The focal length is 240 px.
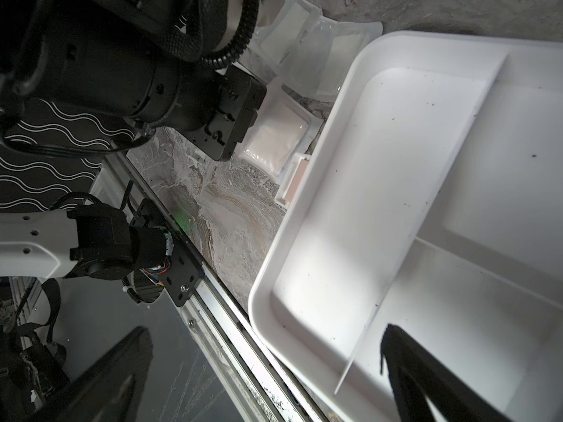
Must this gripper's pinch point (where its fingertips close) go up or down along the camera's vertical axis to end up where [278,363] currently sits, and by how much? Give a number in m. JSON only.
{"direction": "down", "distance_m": 0.130}

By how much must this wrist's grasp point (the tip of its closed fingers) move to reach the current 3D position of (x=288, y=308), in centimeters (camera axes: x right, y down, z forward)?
(1.0, 2.6, 10.1)

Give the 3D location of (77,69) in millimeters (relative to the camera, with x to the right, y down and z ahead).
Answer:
(-111, -72, 121)

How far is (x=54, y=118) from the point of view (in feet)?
1.443

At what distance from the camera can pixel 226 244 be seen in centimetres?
35.4

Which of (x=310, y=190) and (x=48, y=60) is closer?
(x=48, y=60)

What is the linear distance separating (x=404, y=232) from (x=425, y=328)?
56mm

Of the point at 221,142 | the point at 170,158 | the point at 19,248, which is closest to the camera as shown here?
the point at 221,142

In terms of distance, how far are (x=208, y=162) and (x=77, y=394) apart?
0.354m

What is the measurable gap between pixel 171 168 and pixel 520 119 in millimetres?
444

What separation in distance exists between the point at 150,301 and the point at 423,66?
0.479 metres

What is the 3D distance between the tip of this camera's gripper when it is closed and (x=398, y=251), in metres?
0.110

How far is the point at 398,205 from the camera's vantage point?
0.167m

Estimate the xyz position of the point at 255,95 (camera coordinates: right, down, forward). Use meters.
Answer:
(-0.023, -0.093, 0.202)

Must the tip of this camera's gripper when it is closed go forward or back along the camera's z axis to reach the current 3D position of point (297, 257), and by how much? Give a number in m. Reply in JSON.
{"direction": "forward", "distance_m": 0.101}

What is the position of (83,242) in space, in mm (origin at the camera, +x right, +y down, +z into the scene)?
(-246, 36, 281)

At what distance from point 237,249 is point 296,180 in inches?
7.39

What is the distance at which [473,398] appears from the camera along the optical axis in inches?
2.51

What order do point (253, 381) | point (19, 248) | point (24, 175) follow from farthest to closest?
point (24, 175) → point (253, 381) → point (19, 248)

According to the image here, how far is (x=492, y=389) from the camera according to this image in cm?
13.3

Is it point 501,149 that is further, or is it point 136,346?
point 501,149

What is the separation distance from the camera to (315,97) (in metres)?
0.315

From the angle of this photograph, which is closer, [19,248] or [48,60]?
[48,60]

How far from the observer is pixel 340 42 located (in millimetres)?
308

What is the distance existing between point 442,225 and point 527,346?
6.8cm

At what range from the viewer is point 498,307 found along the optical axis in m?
0.139

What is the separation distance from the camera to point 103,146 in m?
0.528
